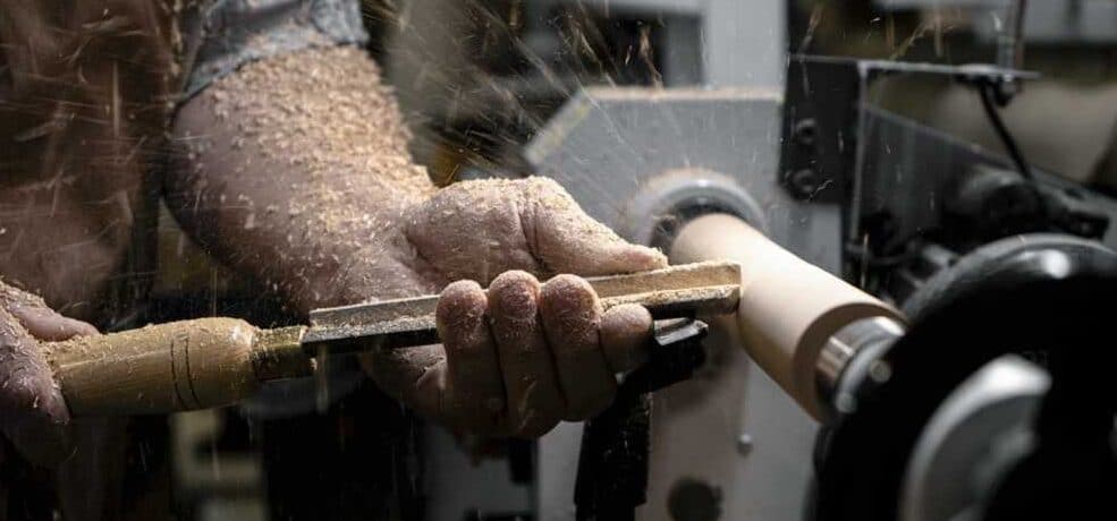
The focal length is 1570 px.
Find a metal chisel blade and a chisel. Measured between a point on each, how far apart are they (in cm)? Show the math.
Metal chisel blade: pixel (612, 290), depth ≈ 66.5 cm
Chisel: pixel (294, 353), depth ≈ 66.1 cm
Gap across the image ≈ 13.7 cm
Depth gap = 66.5 − 66.1 = 0.4 cm
Distance = √(gap across the image² + depth gap²) = √(13.7² + 0.4²) = 13.7 cm
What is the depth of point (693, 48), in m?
0.959
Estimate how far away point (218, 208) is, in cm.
88.5
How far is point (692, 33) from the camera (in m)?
0.963
